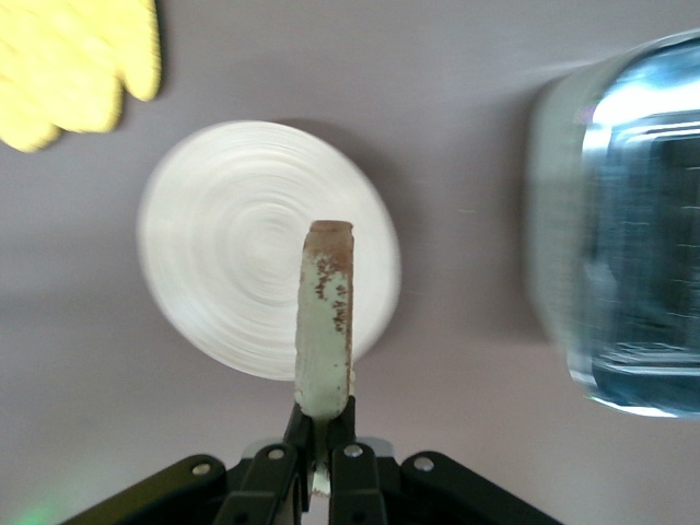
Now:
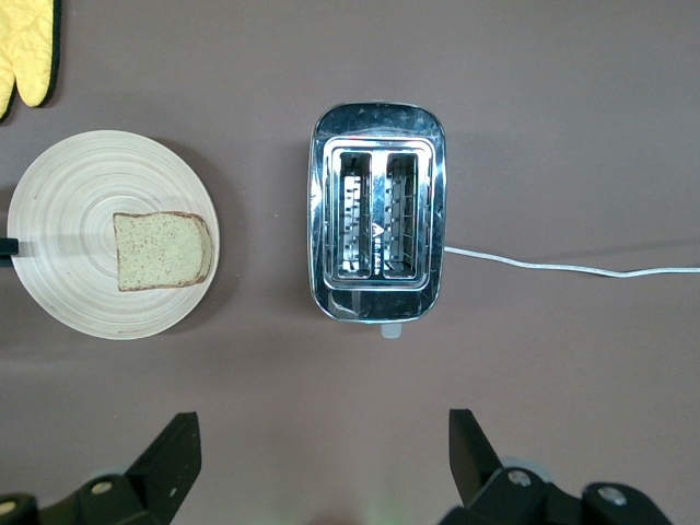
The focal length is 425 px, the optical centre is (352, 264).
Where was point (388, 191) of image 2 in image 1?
out of view
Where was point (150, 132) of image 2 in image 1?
[288, 113]
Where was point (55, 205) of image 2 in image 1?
[189, 223]
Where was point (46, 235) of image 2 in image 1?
[186, 260]
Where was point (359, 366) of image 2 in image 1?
[588, 406]
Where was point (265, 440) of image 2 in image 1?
hidden
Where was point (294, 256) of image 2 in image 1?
[497, 266]
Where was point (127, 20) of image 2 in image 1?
out of view
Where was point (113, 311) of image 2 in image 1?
[271, 344]
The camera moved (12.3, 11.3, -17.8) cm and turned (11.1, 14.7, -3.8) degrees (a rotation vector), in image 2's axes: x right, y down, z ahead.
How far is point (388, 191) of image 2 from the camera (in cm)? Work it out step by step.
In image 1: out of view, so can't triangulate
Depth by eye ≈ 51.2 cm
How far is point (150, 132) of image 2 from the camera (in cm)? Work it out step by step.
In image 1: (288, 113)
Lens distortion: small
Corrected for the turn = (288, 113) rotated by (-11.1, -14.7, 3.8) degrees = (184, 186)
Shift in y = 186 − 132 = 54 px
Pixels from centre = 186 − 264 = -78 px
Depth = (focal length × move down − pixels from centre × move ahead) / shift = (425 × 11.3 − (-78) × (-17.8)) / 54 = (4802.5 − 1388.4) / 54 = 3414.1 / 54 = 63.2 cm
